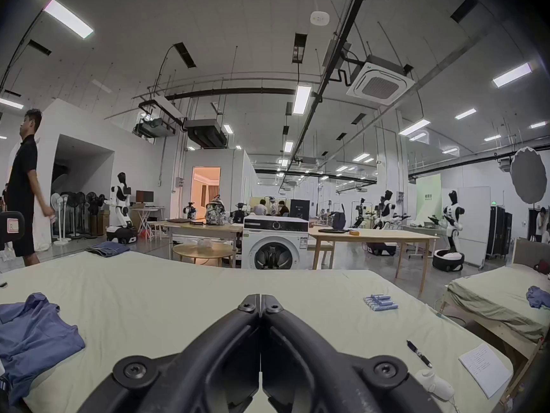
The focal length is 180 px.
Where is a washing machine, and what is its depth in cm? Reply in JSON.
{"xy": [273, 241], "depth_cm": 160.2}
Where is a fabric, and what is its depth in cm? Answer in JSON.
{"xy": [120, 314], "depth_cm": 44.0}
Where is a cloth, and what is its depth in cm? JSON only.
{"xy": [107, 248], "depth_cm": 95.5}
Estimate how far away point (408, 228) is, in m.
3.65
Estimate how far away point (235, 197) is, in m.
6.62
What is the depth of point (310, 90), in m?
3.07
